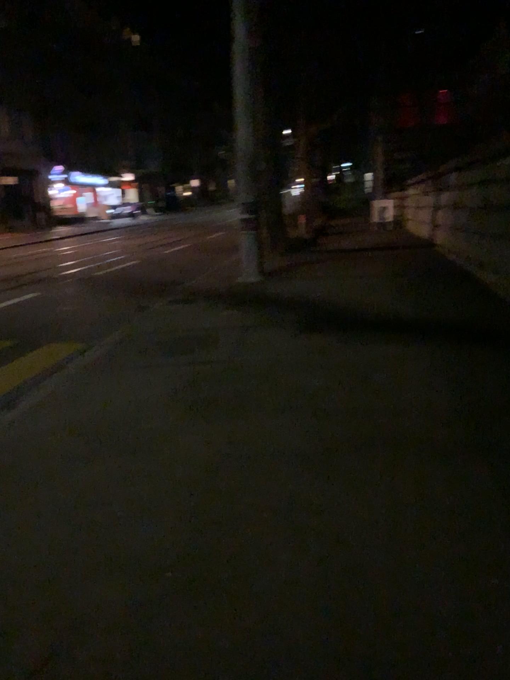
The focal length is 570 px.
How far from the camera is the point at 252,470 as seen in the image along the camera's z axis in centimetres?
345

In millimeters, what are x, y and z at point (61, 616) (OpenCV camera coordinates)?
(-775, 1141, 2273)

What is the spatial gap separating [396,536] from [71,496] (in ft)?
6.10

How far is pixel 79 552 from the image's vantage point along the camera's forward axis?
2.74 metres

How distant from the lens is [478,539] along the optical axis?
260 cm

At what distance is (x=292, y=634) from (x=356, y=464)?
4.68ft

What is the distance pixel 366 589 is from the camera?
2.31 m

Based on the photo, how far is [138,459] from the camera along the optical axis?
12.3 ft

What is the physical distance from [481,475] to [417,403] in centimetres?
116

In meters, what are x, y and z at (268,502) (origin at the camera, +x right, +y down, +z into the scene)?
(0.08, 0.92, 3.06)

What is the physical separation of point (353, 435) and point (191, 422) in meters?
1.25

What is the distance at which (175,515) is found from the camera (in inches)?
118

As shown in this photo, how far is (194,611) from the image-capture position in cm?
226

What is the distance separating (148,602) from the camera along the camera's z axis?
7.62 ft

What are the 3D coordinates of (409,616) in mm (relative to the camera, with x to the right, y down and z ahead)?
(589, 1077, 2146)

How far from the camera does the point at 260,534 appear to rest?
9.09 feet
